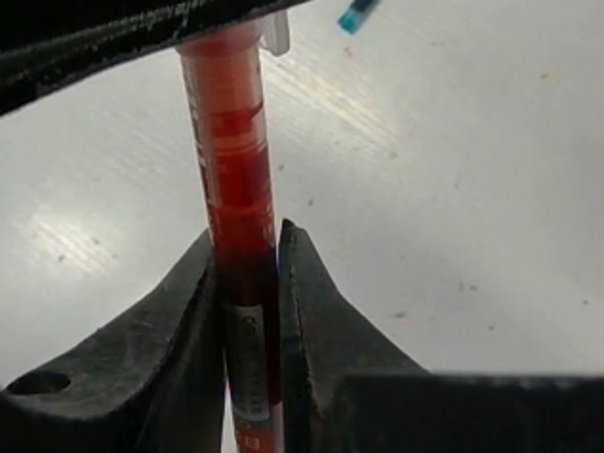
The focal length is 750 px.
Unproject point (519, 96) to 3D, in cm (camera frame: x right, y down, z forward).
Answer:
(11.7, -7.1, 40.3)

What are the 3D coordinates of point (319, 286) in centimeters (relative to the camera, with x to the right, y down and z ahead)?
(0.2, 0.9, 11.3)

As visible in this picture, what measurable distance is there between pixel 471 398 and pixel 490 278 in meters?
0.380

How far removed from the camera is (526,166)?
402 mm

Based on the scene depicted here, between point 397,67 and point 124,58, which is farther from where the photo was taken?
point 397,67

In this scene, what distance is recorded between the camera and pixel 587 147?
39.7 centimetres

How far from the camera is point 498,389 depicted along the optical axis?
36 mm

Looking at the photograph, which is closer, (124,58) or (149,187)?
(124,58)

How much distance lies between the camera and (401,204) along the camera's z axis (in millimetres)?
412

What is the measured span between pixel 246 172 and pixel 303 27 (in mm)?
334

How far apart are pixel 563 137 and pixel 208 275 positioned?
12.75 inches

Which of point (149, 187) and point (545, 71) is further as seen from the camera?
point (149, 187)

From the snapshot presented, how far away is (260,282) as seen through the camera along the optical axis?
120 mm

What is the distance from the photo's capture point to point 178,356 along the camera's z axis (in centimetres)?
8.8

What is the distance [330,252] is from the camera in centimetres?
41.9

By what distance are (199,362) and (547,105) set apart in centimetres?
34.7

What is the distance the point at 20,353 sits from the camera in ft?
1.468
